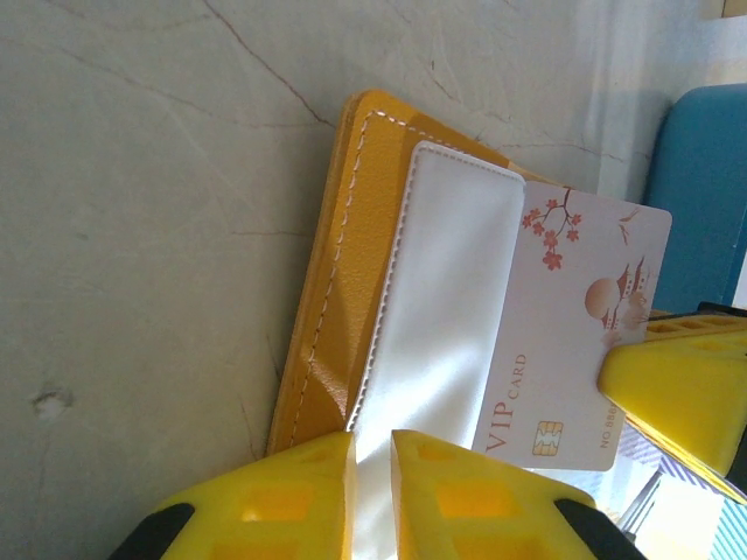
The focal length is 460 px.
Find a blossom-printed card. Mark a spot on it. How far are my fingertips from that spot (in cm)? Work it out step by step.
Where the fingertips would meet: pixel (370, 454), depth ≈ 9.3 cm
Blossom-printed card: pixel (590, 250), depth ≈ 13.0 cm
Forward = object depth − fingertip depth = 13.0 − 9.3 = 3.7 cm
Right of the fingertips ≈ 6.3 cm
Down from the fingertips ≈ -4.4 cm
Distance = √(forward² + right² + down²) = √(3.7² + 6.3² + (-4.4)²) = 8.5 cm
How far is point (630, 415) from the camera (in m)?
0.141
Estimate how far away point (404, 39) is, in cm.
8.6
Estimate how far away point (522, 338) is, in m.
0.129
